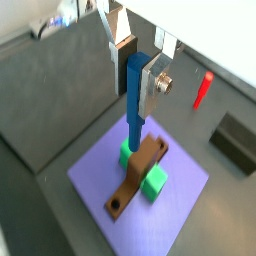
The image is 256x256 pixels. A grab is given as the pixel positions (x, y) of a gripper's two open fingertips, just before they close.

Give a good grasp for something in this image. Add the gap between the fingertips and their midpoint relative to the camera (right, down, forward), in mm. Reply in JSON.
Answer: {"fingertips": [[197, 82], [211, 90]], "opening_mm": 43, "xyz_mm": [238, -95, 466]}

